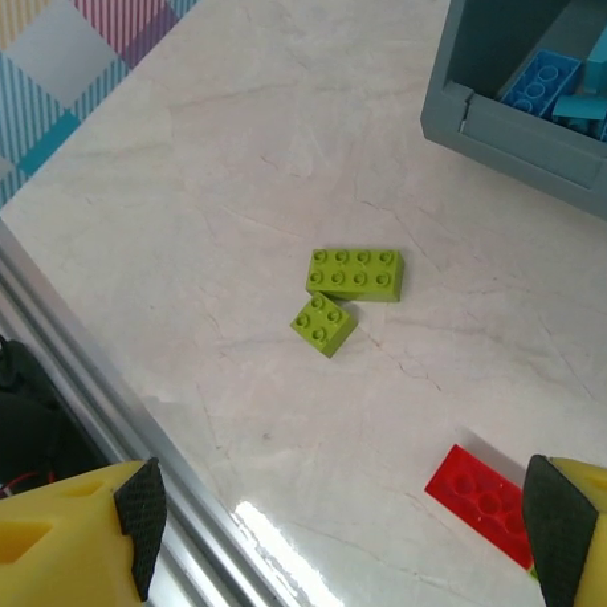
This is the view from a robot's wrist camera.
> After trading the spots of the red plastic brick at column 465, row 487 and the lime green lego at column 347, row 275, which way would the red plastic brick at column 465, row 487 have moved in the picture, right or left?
Left.
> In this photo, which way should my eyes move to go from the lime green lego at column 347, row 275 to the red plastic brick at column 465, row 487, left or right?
Right.
